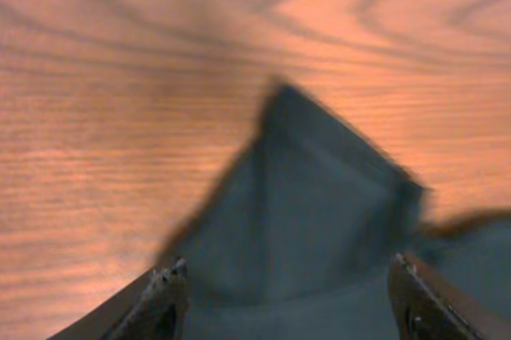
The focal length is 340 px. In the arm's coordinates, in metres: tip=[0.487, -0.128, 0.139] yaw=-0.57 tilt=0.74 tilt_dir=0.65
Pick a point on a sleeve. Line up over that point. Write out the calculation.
Sleeve: pixel (309, 204)
Where the gripper would land: (225, 249)
Gap right in the image: about 0.059 m
Gap up in the image: about 0.032 m
Image right, in the arm's axes = (cos(yaw), sin(yaw)) = (cos(-0.57), sin(-0.57)) = (0.842, -0.540)
Image up, in the arm's axes = (-sin(yaw), cos(yaw)) = (0.540, 0.842)
Move = gap right * image right + gap up * image up = 0.059 * (0.842, -0.540) + 0.032 * (0.540, 0.842) = (0.067, -0.005) m
New position = tip + move = (0.487, -0.128) + (0.067, -0.005) = (0.554, -0.133) m
Length of the move = sqrt(0.067^2 + (-0.005)^2) = 0.067 m
Lined up to begin with (within 0.02 m)? 0.067 >= 0.02, so no
